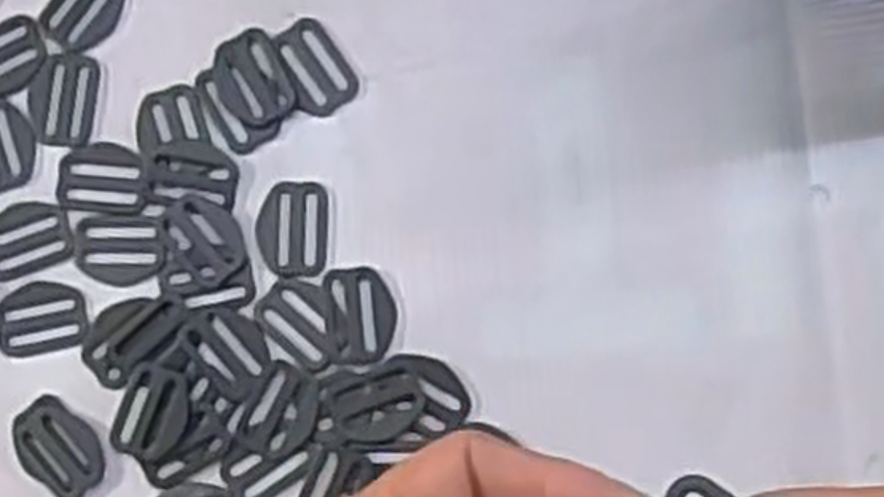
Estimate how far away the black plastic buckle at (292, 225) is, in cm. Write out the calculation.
Endpoints: (292, 182), (292, 278)
Real size ≈ 3.3 cm
Apparent size = 278 - 182 = 96 px
Focal length ≈ 1280 px
Distance = focal length × real size / apparent size = 1280 × 3.3 / 96 = 44.0 cm
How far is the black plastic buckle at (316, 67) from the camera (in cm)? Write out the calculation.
Endpoints: (286, 28), (339, 109)
Real size ≈ 3.3 cm
Apparent size = √((339 - 286)² + (109 - 28)²) = 97 px
Distance = focal length × real size / apparent size = 1280 × 3.3 / 97 = 43.5 cm
